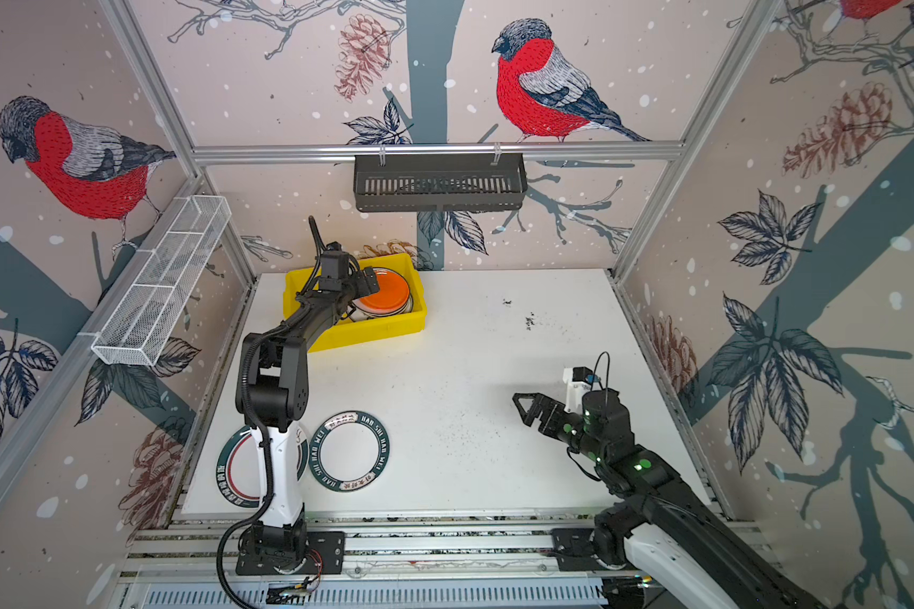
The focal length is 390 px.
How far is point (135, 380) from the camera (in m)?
0.79
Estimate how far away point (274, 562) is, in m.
0.68
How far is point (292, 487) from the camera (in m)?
0.64
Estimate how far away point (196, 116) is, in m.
0.92
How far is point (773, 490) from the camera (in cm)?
73.4
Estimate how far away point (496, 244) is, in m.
1.23
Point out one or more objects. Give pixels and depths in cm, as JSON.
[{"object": "white wire mesh basket", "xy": [143, 318], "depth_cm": 73.3}, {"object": "aluminium rail base", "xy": [391, 561], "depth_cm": 73.5}, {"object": "aluminium frame crossbar", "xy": [378, 150], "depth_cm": 94.0}, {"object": "black hanging basket", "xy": [382, 184], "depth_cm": 96.9}, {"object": "white plate green lettered rim", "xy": [348, 451], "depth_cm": 87.0}]
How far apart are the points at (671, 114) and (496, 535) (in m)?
1.02
